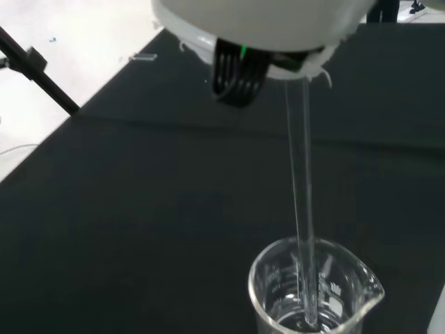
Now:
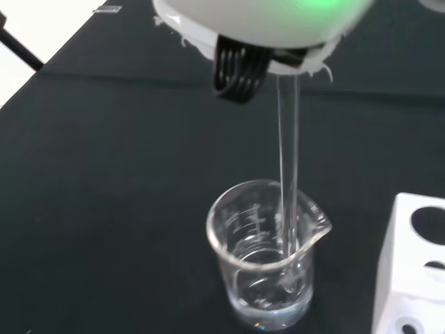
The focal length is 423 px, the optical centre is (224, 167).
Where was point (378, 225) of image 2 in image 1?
[426, 289]
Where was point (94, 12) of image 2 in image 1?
[131, 59]
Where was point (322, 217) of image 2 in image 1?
[373, 280]
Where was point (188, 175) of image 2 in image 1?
[220, 224]
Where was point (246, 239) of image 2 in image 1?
[285, 298]
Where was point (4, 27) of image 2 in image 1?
[43, 71]
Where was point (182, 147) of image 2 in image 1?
[214, 195]
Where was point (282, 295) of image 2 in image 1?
out of view
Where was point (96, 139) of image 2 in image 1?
[127, 183]
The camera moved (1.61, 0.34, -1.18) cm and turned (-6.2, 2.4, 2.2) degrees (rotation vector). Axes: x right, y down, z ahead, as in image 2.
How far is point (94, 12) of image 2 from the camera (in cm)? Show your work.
In image 1: (131, 59)
Lens distortion: small
With the camera's turn undone = (131, 59) rotated by (6.2, -2.4, -2.2) degrees = (103, 11)
Shift in x = 103 - 94 = 9 px, too small to triangulate
Depth ≈ 70.4 cm
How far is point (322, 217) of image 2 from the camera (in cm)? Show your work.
In image 1: (373, 280)
Lens distortion: small
With the camera's turn undone = (373, 280) rotated by (6.2, -2.4, -2.2) degrees = (354, 226)
Shift in x = 354 - 322 = 32 px
Pixels from centre = 354 - 224 = 130 px
Depth = (focal length * move right - pixels from centre * move ahead) / shift = (423 * 1.61 - 130 * (-1.18)) / 32 = (681.03 - (-153.4)) / 32 = 834.43 / 32 = 26.1 cm
